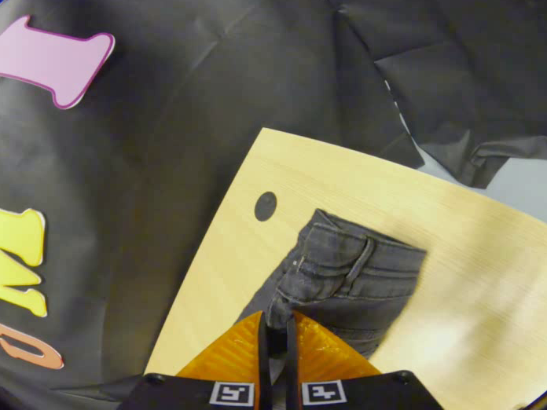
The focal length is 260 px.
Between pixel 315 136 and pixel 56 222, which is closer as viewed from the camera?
pixel 56 222

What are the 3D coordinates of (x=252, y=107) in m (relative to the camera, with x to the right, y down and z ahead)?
(-0.045, -0.239, 0.514)

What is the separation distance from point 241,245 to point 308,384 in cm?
39.8

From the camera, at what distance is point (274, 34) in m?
0.422

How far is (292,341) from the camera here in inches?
3.84

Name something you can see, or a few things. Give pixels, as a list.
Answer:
- jeans (348, 277)

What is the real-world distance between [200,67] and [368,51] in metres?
0.461

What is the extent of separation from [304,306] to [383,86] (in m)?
0.782

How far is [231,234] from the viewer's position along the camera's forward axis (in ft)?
1.607

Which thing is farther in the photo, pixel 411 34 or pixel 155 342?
pixel 155 342

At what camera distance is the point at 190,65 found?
405mm

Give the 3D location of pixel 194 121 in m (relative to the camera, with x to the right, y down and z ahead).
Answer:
(-0.157, -0.189, 0.464)

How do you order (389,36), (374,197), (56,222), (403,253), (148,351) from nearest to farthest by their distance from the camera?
(403,253) → (374,197) → (56,222) → (389,36) → (148,351)

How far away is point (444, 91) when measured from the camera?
572 mm

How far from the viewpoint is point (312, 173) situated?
380mm

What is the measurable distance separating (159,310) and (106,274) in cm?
21.4

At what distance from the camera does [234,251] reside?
1.515 feet

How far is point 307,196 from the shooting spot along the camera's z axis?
14.52 inches
